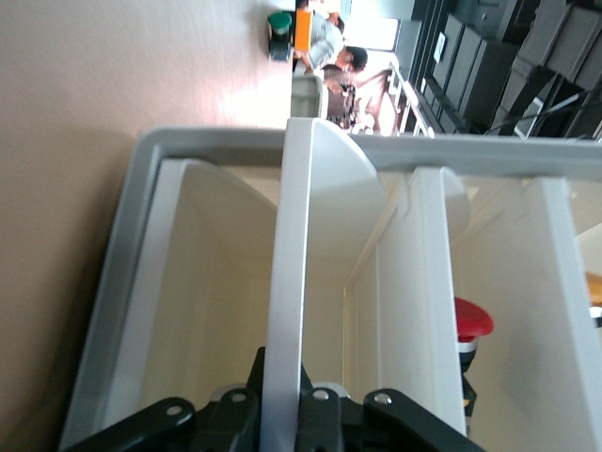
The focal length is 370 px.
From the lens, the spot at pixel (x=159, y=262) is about 169 millimeters away.
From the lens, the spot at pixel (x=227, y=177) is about 202 millimeters away.
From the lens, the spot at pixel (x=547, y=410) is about 167 millimeters away.
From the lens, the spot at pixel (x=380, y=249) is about 243 millimeters away.
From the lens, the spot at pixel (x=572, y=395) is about 157 millimeters away.
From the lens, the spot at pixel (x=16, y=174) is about 112 millimeters away.
